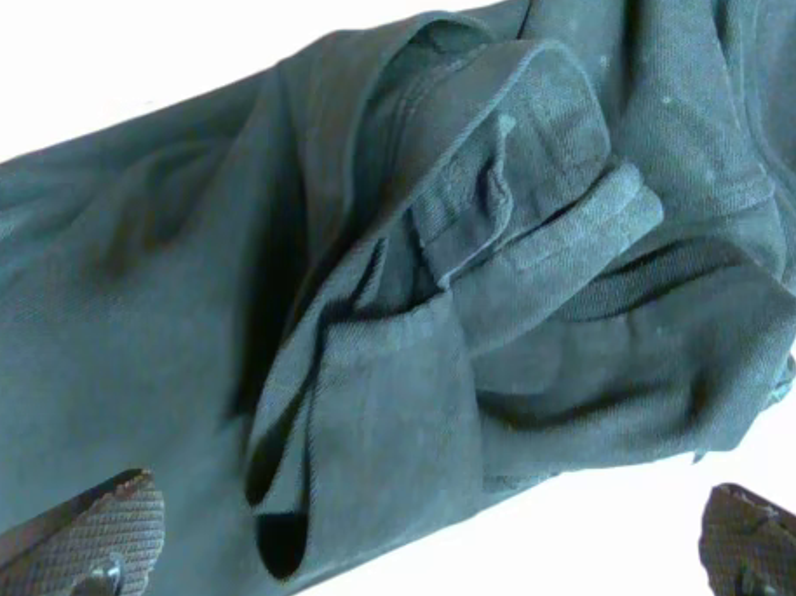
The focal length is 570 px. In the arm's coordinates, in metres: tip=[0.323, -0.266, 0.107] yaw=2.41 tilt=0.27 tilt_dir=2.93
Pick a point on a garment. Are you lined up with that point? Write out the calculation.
Garment: pixel (396, 284)
Spot straight below the gripper: (358, 297)
Gap right in the picture ≈ 0.010 m
Gap up in the picture ≈ 0.012 m
Picture right, in the arm's axes = (cos(yaw), sin(yaw)) = (cos(2.41), sin(2.41)) = (-0.744, 0.668)
Picture up, in the arm's axes = (-sin(yaw), cos(yaw)) = (-0.668, -0.744)
Move = gap right × picture right + gap up × picture up = 0.010 × (-0.744, 0.668) + 0.012 × (-0.668, -0.744) = (-0.015, -0.002) m
Goal = tip + move = (0.323, -0.266) + (-0.015, -0.002) = (0.308, -0.268) m
Length of the move = √((-0.015)² + (-0.002)²) = 0.015 m
Lined up (within 0.02 m)? 0.015 < 0.02, so yes
